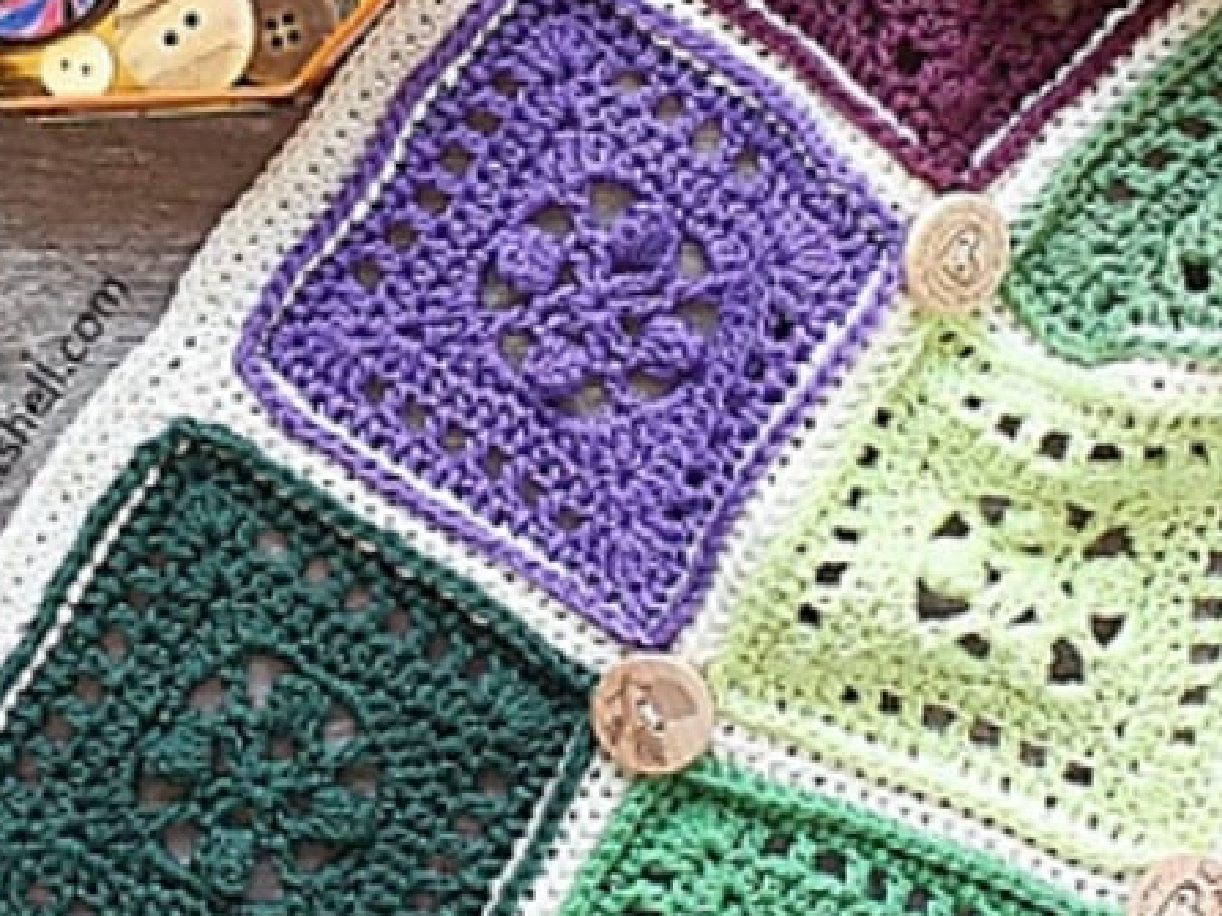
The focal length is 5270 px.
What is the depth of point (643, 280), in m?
1.072
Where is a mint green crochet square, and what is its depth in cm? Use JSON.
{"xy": [1032, 597], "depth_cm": 107.6}
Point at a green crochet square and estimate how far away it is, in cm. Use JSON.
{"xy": [250, 783], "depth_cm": 107.1}
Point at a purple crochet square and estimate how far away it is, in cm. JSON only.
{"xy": [572, 299], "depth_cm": 107.1}
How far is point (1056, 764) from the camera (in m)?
1.077
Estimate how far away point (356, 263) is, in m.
1.075
